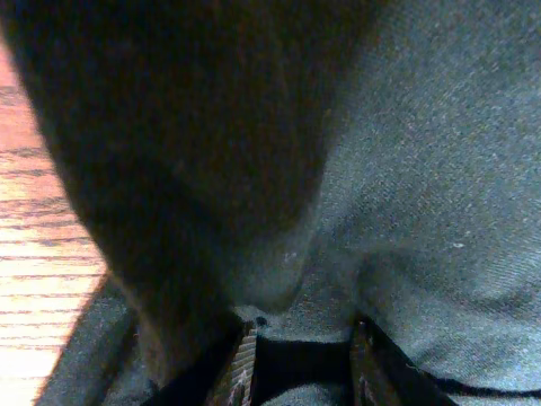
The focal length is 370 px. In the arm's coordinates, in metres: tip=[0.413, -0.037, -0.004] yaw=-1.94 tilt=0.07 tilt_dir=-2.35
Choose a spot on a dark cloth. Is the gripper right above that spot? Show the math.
Dark cloth: at (392, 152)
Going straight down, the gripper lands at: (302, 333)
Offset right in the picture: about 0.017 m
Offset up in the picture: about 0.050 m
Picture right, in the arm's axes = (cos(yaw), sin(yaw)) = (cos(-1.94), sin(-1.94)) = (-0.361, -0.933)
Picture up, in the arm's axes = (-sin(yaw), cos(yaw)) = (0.933, -0.361)
Move = offset right * picture right + offset up * picture up = 0.017 * (-0.361, -0.933) + 0.050 * (0.933, -0.361) = (0.041, -0.034) m
New position = tip + move = (0.413, -0.037) + (0.041, -0.034) = (0.454, -0.071) m
Length of the move = sqrt(0.041^2 + (-0.034)^2) = 0.053 m
Lined up (within 0.02 m)? 0.053 >= 0.02, so no
